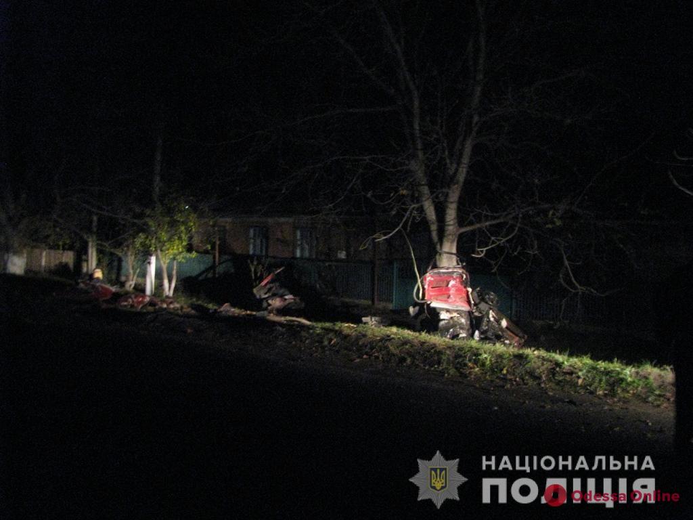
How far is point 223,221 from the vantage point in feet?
86.9

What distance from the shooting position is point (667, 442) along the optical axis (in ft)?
20.4

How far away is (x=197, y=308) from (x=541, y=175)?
357 inches

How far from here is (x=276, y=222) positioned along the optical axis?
82.8 ft

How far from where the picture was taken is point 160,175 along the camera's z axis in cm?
1892

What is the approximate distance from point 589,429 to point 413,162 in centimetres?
696

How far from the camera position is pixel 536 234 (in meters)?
13.8

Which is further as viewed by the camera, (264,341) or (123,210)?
(123,210)

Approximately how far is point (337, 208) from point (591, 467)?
396 inches

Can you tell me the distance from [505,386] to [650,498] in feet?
11.6

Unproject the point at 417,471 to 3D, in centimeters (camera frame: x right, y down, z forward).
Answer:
(57, 170, 534)

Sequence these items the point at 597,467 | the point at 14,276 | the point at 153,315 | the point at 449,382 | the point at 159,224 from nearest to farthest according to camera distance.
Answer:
1. the point at 597,467
2. the point at 449,382
3. the point at 153,315
4. the point at 159,224
5. the point at 14,276

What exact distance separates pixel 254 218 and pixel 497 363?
17372 millimetres

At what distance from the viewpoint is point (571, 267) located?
583 inches

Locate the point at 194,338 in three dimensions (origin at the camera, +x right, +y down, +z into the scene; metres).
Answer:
(-2.80, 1.44, 12.24)

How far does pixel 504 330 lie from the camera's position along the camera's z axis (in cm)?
1293

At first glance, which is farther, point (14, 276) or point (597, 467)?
point (14, 276)

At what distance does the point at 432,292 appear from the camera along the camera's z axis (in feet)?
41.4

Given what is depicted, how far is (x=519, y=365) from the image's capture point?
30.3 ft

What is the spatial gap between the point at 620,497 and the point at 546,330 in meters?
9.75

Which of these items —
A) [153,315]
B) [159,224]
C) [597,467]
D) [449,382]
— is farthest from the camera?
[159,224]

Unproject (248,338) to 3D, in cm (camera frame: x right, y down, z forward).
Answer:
(-178, 143, 1206)

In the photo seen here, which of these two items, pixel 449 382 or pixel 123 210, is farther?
pixel 123 210
